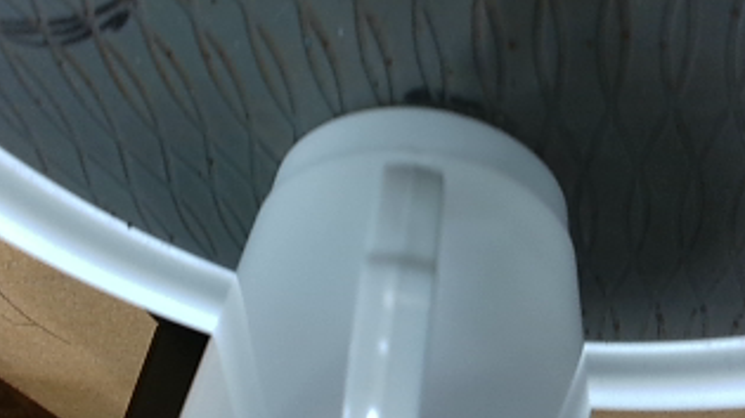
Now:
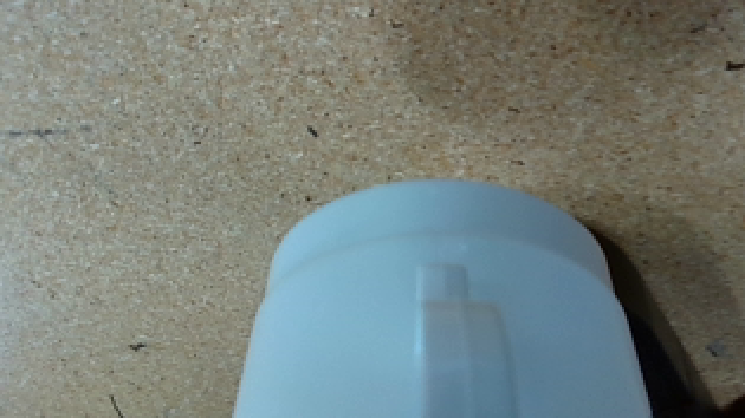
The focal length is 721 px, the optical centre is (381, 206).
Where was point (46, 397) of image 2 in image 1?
out of view
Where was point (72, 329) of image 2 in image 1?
out of view
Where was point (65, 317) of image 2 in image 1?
out of view
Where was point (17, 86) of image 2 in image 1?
out of view
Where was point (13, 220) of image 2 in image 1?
out of view
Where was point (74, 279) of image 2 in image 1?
out of view
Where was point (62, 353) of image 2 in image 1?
out of view
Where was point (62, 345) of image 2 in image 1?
out of view
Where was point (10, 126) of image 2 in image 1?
out of view
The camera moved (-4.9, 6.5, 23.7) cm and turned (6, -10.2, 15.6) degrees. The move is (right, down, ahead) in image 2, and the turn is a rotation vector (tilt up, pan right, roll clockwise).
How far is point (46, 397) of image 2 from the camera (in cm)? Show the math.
In image 1: out of view, so can't triangulate
Depth by eye ≈ 35.9 cm
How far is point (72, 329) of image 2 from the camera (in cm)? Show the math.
In image 1: out of view, so can't triangulate
Depth by eye ≈ 31.0 cm
